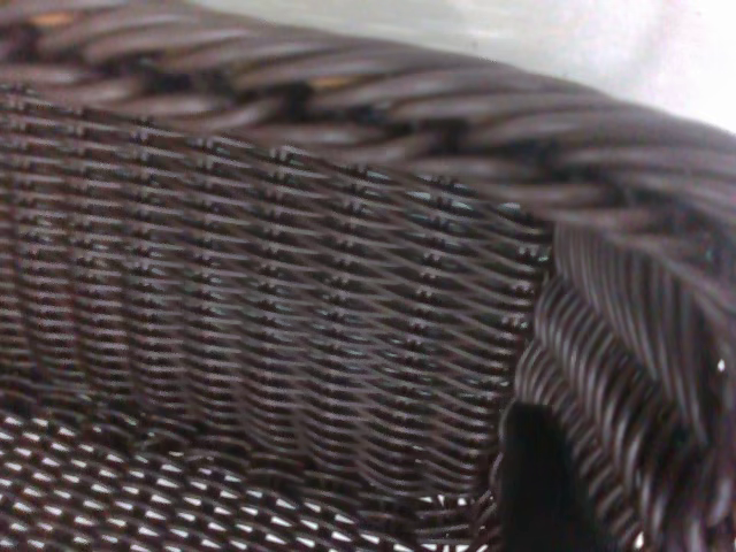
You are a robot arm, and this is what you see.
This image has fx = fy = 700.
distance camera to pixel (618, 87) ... 178 millimeters
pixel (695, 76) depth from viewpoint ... 172 millimeters
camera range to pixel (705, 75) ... 172 millimeters
